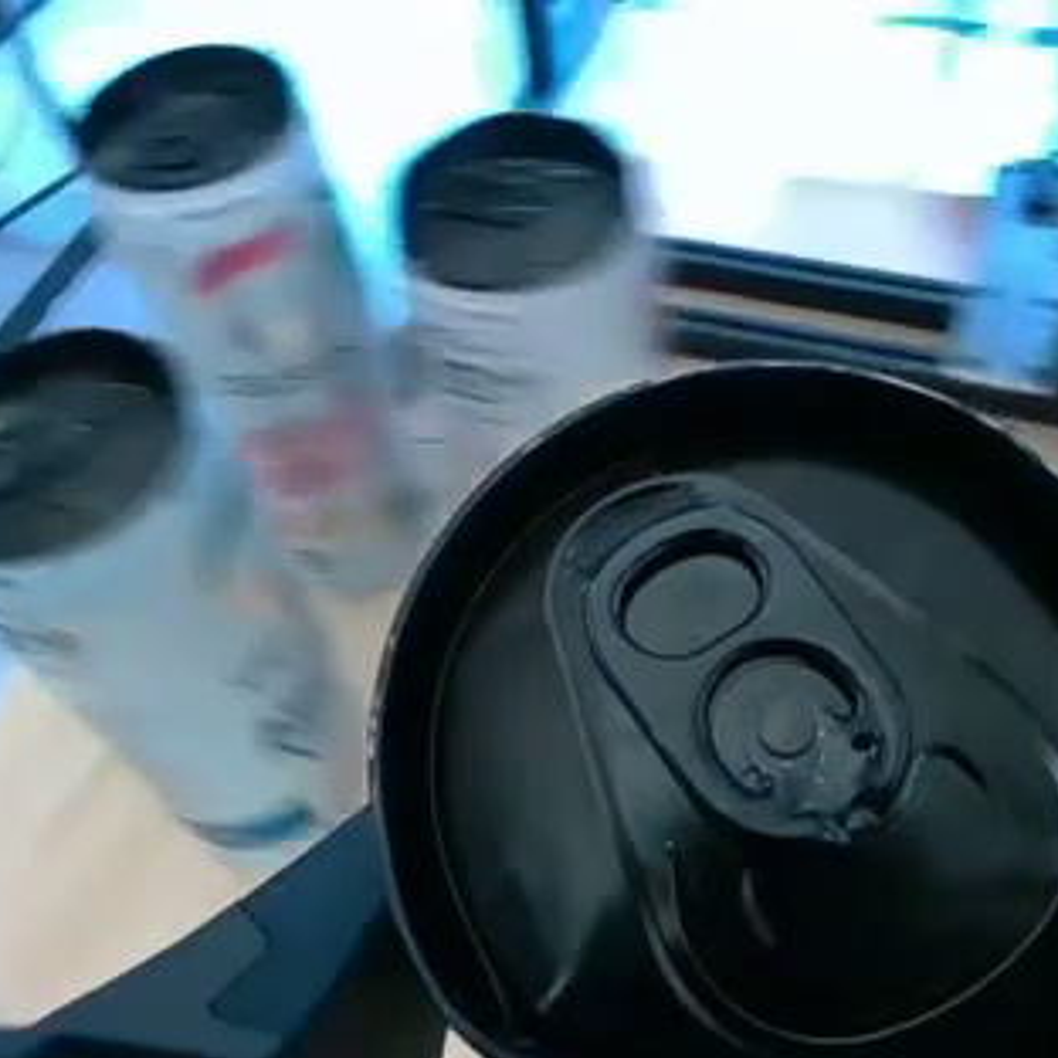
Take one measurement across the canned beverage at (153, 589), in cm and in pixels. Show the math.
Actual span ≈ 4.9 cm
Edges: (34, 672), (251, 522)
Span in the image = √((251 − 34)² + (672 − 522)²) = 264 px
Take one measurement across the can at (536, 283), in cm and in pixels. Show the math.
Actual span ≈ 4.9 cm
Edges: (413, 318), (651, 251)
Span in the image = √((651 − 413)² + (318 − 251)²) = 247 px
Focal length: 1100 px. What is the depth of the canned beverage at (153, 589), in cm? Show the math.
Depth = focal length × actual span / span in the image = 1100 × 4.9 / 264 = 20.4 cm
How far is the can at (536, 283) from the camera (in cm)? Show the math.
Depth = focal length × actual span / span in the image = 1100 × 4.9 / 247 = 21.8 cm
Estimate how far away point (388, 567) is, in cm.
33.9
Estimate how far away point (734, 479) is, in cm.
8.5
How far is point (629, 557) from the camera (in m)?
0.080
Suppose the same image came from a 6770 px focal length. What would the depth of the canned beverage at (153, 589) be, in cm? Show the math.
Depth = focal length × actual span / span in the image = 6770 × 4.9 / 264 = 125.7 cm
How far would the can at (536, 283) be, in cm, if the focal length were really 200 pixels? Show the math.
Depth = focal length × actual span / span in the image = 200 × 4.9 / 247 = 4.0 cm
